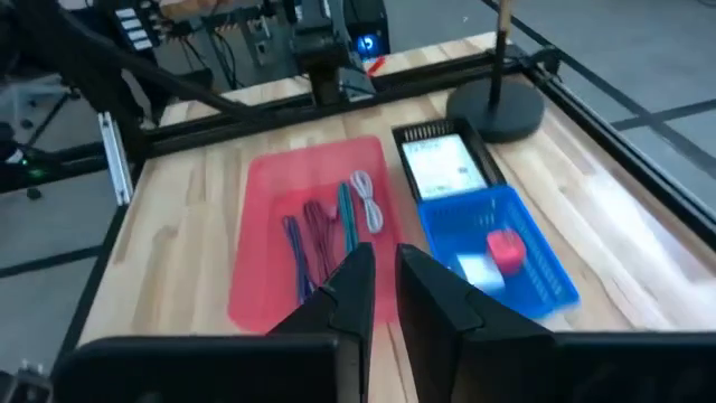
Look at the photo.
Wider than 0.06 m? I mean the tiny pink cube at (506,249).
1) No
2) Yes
1)
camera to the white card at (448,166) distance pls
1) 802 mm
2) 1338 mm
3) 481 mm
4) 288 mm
3)
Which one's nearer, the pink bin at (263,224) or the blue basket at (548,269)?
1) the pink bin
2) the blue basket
2)
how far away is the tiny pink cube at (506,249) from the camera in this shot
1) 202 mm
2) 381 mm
2)
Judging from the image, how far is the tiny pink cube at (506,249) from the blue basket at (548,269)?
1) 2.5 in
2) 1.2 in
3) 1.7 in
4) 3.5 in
3)
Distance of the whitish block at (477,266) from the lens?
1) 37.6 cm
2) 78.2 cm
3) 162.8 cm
1)
